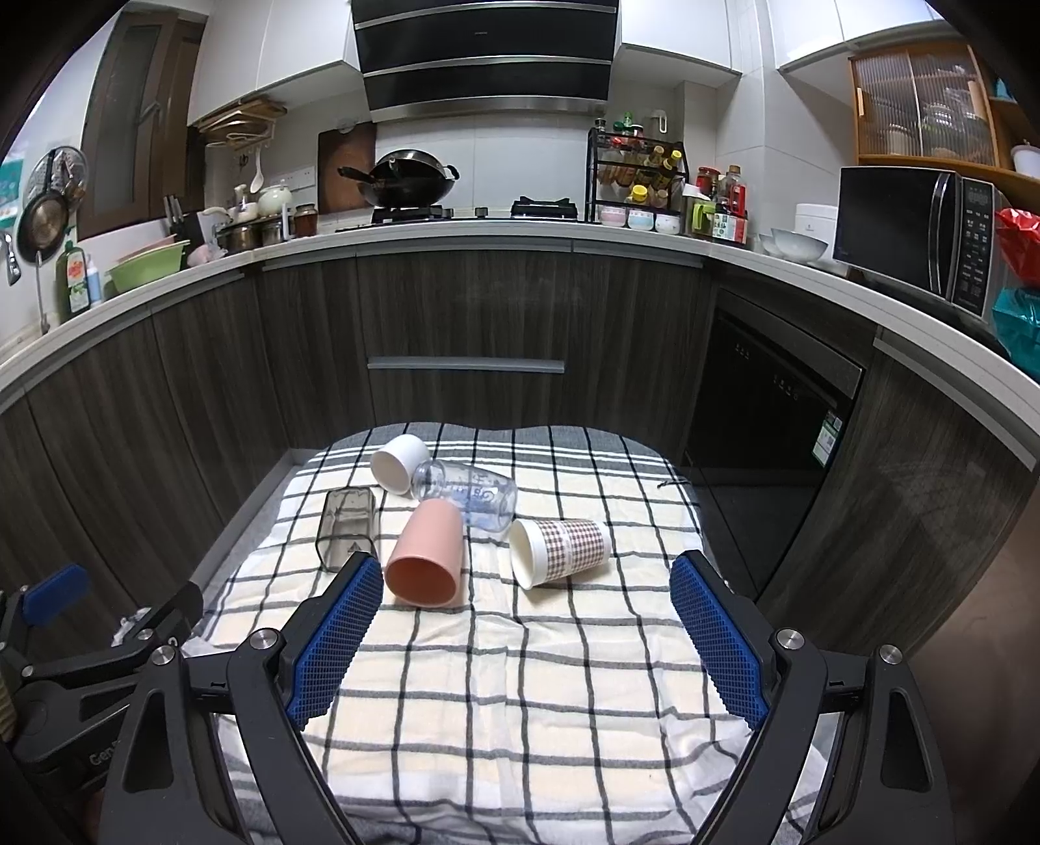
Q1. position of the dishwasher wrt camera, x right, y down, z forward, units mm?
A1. (496, -102, 672)

